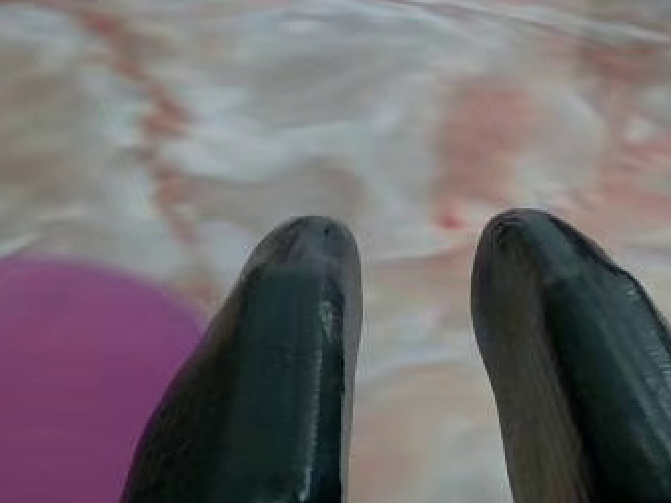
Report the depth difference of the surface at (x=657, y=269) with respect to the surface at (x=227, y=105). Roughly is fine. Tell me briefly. -4 in.
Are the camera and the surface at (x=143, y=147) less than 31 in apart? yes
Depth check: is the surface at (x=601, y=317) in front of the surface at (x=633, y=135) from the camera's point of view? yes
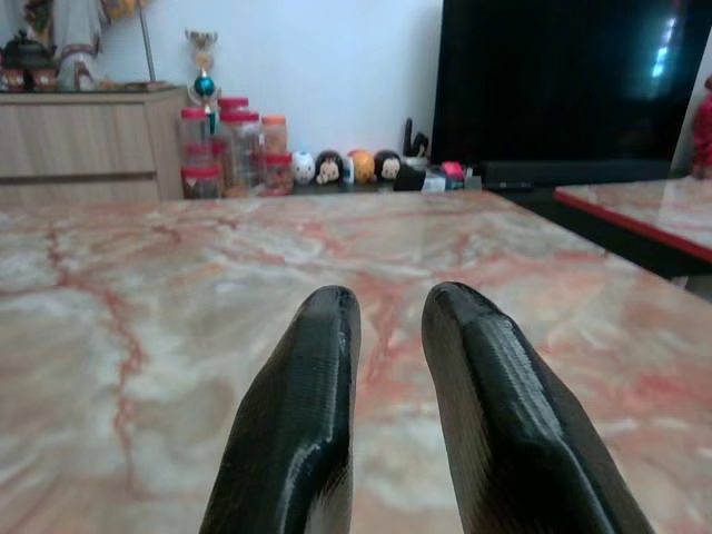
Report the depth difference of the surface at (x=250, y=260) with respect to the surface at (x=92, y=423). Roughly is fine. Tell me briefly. 10 in.
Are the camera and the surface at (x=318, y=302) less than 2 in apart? no
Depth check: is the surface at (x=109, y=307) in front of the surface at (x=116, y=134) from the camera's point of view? yes
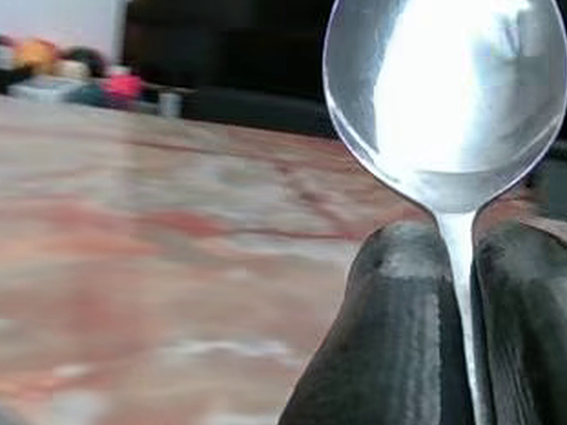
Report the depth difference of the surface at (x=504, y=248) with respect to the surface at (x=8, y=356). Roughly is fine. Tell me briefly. -10 in.
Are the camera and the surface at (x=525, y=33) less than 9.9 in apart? yes
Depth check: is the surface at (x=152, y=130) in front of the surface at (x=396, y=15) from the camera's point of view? no
